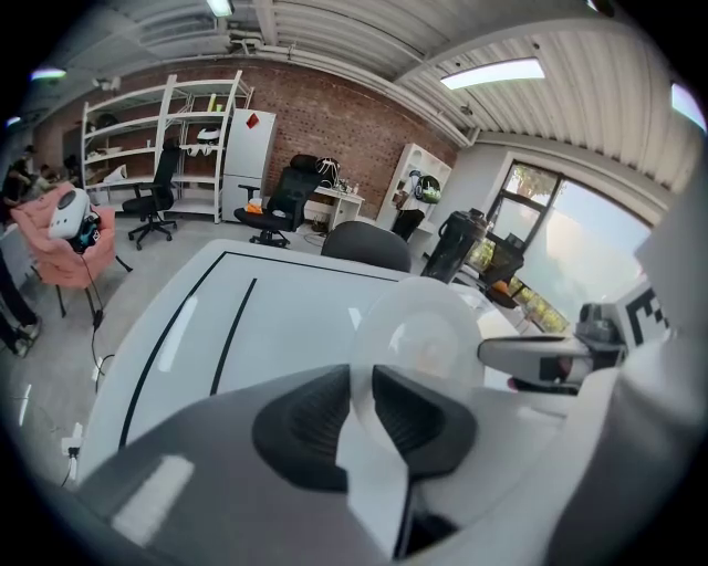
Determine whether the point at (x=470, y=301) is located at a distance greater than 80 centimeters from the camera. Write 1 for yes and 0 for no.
0

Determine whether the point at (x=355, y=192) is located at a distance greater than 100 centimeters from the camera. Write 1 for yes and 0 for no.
1

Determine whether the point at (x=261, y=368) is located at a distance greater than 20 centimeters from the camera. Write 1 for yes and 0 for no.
0

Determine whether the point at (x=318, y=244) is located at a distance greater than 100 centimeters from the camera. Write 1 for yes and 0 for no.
1

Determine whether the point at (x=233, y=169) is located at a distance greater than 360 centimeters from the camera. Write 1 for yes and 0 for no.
0

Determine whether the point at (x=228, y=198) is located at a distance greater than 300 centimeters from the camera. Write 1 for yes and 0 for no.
0

